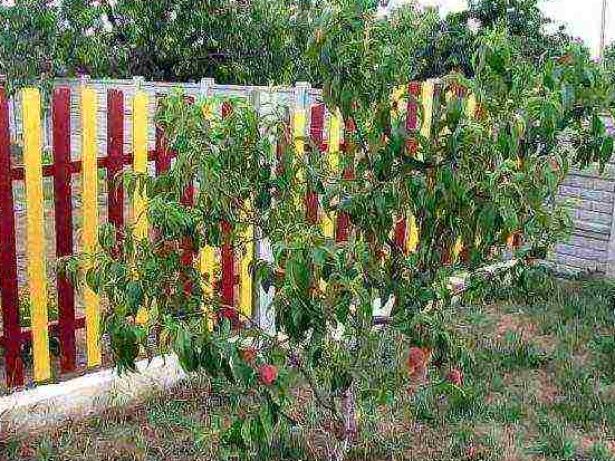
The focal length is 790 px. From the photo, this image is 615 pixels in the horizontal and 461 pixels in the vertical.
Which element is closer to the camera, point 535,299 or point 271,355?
point 271,355

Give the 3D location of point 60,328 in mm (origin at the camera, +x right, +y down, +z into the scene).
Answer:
(-1220, 486, 3933)

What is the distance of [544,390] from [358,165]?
2.27 m

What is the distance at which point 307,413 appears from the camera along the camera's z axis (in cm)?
401

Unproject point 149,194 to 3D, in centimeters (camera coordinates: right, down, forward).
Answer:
(-56, -13, 281)

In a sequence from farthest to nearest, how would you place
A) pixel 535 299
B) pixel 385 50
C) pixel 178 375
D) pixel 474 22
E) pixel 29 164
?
pixel 474 22 > pixel 535 299 > pixel 178 375 > pixel 29 164 > pixel 385 50

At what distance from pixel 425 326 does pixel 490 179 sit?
689 millimetres

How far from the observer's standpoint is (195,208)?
106 inches

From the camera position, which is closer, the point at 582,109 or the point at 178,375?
the point at 582,109

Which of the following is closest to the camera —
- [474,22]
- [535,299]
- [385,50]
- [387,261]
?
[385,50]

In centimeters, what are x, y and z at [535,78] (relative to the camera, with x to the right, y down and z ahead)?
(76, -51, 265)

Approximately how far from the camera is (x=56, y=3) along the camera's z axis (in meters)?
15.5

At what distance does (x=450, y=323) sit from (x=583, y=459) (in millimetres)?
1749

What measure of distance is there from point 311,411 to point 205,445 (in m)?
0.63

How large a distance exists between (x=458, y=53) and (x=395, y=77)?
16.2m

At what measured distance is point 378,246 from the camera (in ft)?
9.55

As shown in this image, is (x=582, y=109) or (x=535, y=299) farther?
(x=535, y=299)

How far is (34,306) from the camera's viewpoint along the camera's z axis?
3.78 m

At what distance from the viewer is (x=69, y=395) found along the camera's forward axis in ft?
12.7

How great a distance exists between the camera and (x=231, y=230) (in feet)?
9.40

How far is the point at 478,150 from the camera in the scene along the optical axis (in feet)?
8.23

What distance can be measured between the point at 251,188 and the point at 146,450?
1.52 metres

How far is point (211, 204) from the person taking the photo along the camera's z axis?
264 cm
